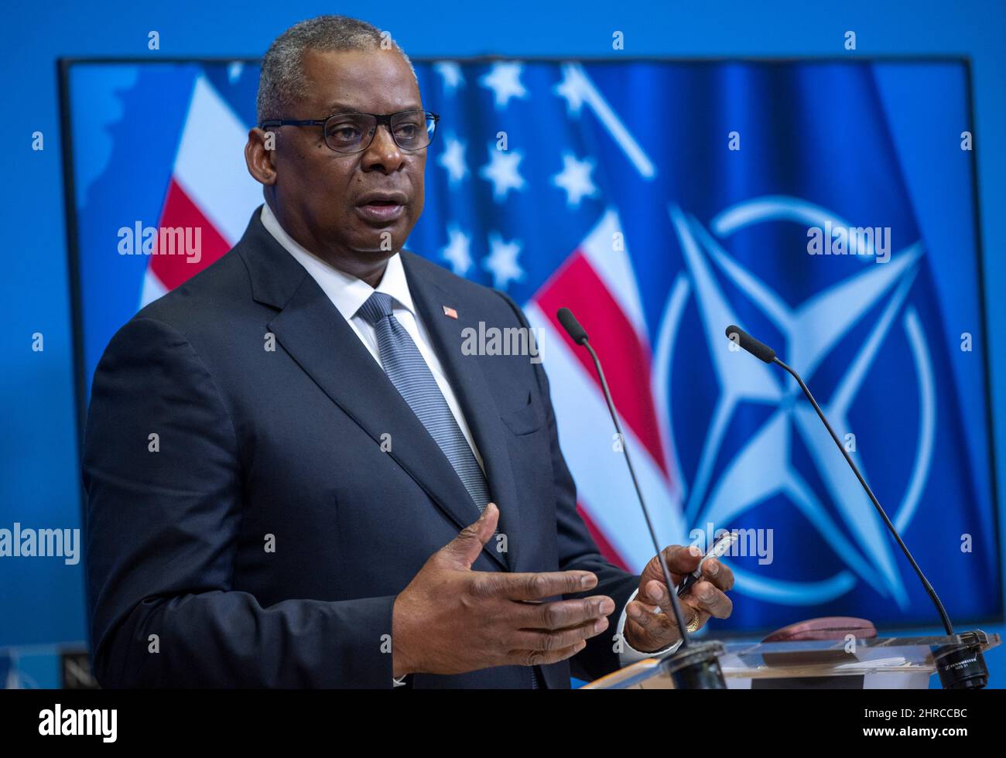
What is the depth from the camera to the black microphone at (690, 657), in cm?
276.8
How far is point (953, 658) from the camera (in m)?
2.90
